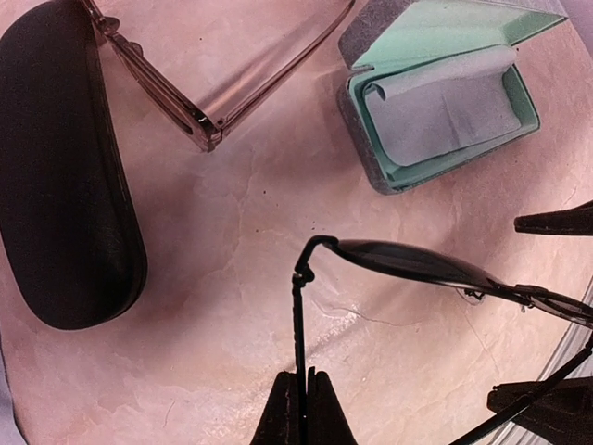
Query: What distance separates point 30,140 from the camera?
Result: Around 10.0 cm
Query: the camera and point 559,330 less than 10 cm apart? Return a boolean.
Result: False
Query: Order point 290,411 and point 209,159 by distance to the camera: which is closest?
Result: Point 290,411
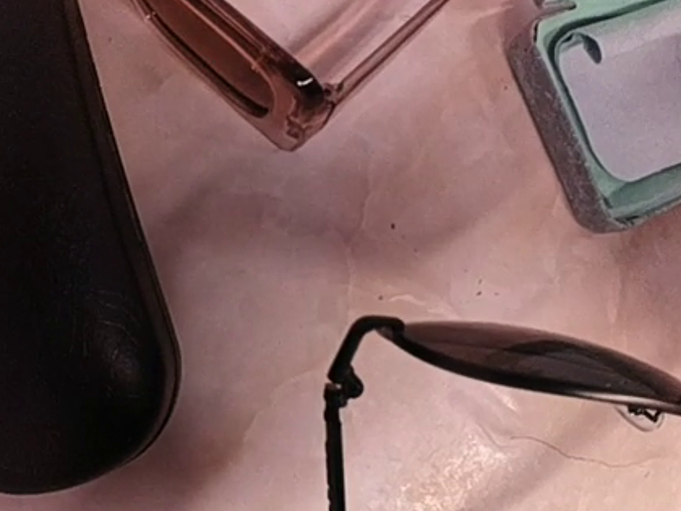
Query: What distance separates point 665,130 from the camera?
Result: Around 17.1 cm
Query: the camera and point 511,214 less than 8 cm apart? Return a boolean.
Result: False
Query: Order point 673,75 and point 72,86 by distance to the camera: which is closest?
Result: Point 72,86
